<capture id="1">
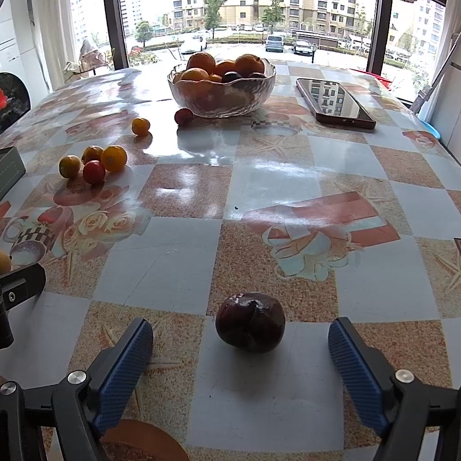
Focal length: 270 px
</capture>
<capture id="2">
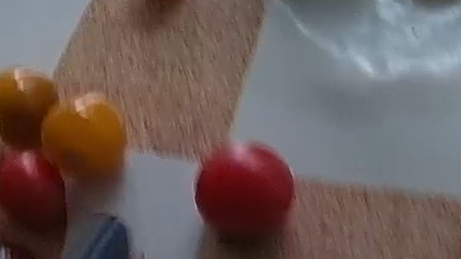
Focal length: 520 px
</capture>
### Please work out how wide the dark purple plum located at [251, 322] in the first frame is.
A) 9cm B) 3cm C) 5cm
B)

